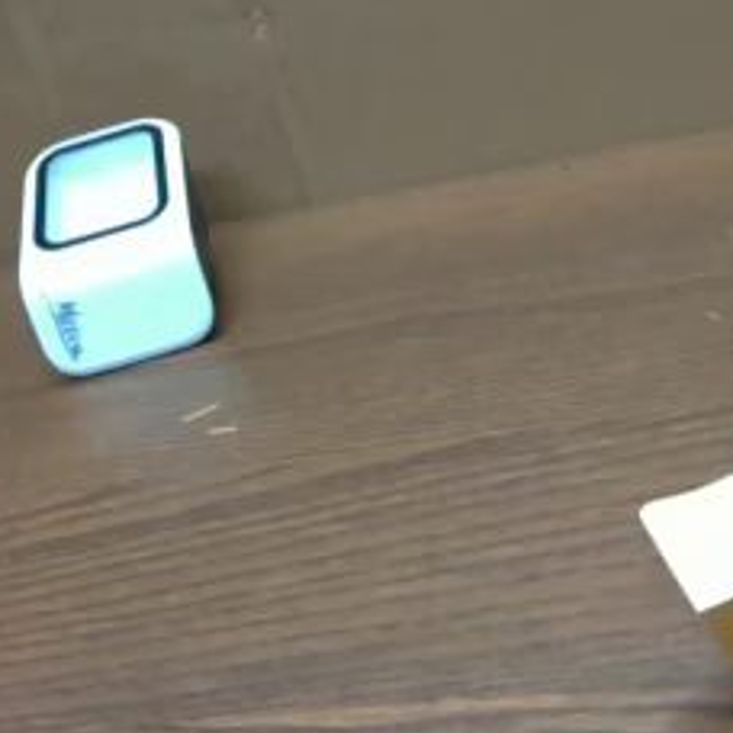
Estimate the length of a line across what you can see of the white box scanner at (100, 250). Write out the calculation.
Physical size ≈ 9.3 cm
Edge pixels: (22, 271), (199, 225)
Size in pixels = sqrt((199 - 22)^2 + (271 - 225)^2) = 183 px
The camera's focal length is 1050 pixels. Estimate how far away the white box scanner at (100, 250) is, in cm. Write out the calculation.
Distance from the camera = focal length * physical size / size in pixels = 1050 * 9.3 / 183 = 53.4 cm
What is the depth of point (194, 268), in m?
0.527
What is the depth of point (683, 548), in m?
0.246
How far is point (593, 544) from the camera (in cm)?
34.7
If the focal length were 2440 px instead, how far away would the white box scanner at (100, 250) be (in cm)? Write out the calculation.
Distance from the camera = focal length * physical size / size in pixels = 2440 * 9.3 / 183 = 124.0 cm
